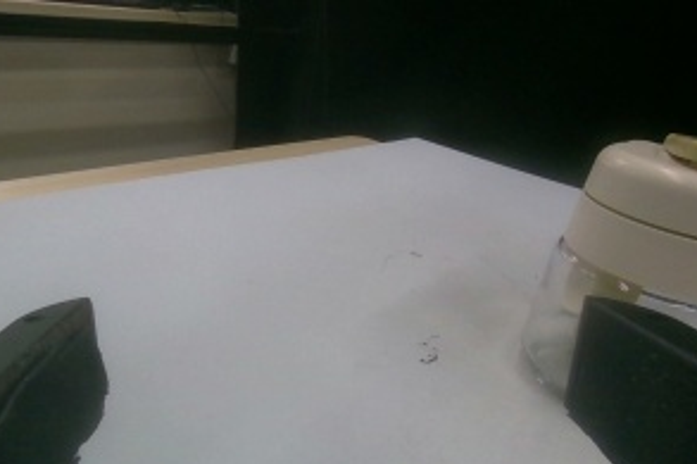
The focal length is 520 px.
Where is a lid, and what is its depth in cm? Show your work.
Pixel: (681, 215)
Endpoints: (670, 295), (691, 140)
Size in pixels = sqrt((691 - 670)**2 + (295 - 140)**2) = 156 px
True size ~ 6.4 cm
Distance = focal length * true size / size in pixels = 520 * 6.4 / 156 = 21.3 cm
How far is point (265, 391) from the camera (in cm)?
23.7
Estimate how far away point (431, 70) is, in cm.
94.9
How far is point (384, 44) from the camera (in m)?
1.055
